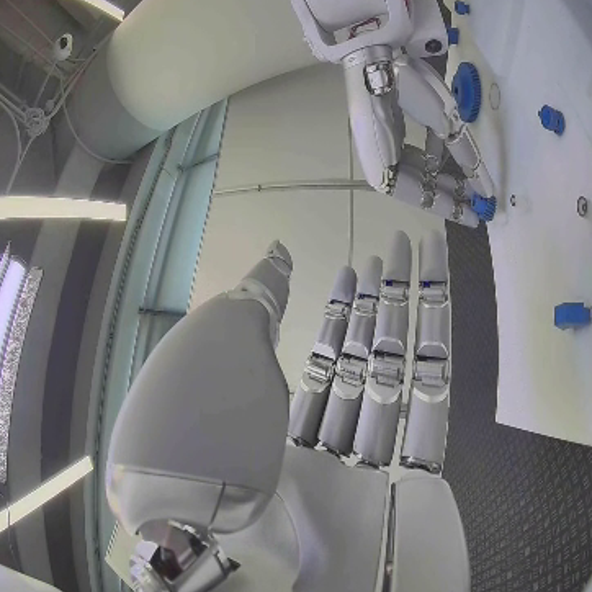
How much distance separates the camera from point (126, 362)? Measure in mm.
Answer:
That's 1397mm.
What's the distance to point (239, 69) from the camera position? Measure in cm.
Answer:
Close to 102.2cm.
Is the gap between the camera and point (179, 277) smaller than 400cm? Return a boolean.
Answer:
True
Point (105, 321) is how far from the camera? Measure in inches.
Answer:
About 46.9in.
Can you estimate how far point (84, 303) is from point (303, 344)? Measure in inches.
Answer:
Looks like 64.5in.
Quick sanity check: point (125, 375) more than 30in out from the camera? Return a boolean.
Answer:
True
